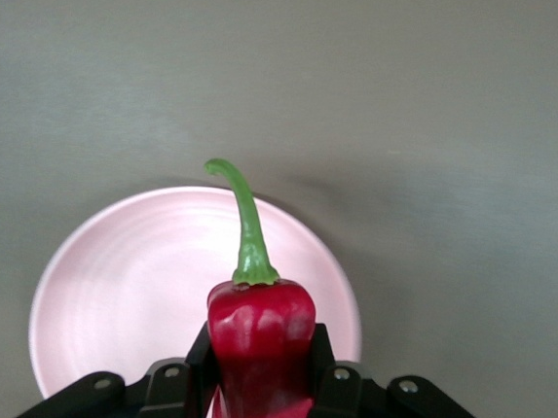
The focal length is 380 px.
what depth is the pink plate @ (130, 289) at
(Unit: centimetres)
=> About 24.4 cm.
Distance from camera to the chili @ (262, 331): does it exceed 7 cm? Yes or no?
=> Yes.
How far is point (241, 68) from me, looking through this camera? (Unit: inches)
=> About 9.2 in.
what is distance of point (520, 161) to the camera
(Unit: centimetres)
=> About 25.0 cm.
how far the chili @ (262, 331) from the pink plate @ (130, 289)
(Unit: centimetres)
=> About 14.8 cm.
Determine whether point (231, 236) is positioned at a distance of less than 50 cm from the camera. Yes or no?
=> Yes.
